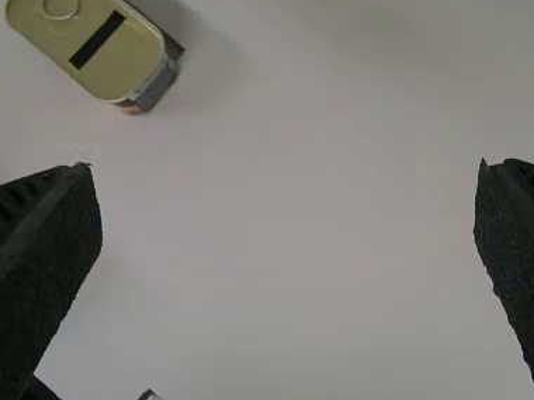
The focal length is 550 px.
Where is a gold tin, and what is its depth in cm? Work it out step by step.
Pixel: (77, 23)
Endpoints: (65, 71), (123, 0)
Span in pixels = sqrt((123 - 65)^2 + (71 - 0)^2) = 92 px
Real span ≈ 5.5 cm
Distance from the camera = focal length * real span / span in pixels = 550 * 5.5 / 92 = 32.9 cm
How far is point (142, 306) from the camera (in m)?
0.354
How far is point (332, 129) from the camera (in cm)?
37.7
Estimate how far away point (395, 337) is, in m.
0.357
